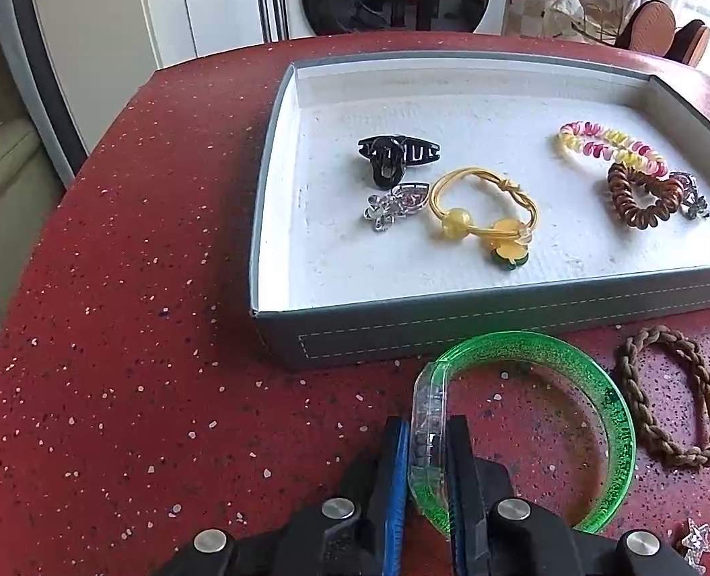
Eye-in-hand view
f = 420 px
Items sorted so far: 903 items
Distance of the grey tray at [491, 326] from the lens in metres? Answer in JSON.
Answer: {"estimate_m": 0.132}
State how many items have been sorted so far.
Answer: 903 items
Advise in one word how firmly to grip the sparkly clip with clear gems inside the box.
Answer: Gently
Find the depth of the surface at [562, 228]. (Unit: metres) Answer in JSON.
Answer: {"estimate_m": 0.176}
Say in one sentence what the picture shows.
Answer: A robotic or hand-held gripper grasps a green bangle beside an open box of hair accessories on a red table.
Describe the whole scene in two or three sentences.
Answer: A dark gripper holds a translucent green ring-shaped bangle with a clear section over a speckled red table. Behind it is a shallow box with a white interior and grey sides, holding hair ties, a black hair clip and sparkly clips. A braided brown band and part of a sparkly item lie on the table to the right.
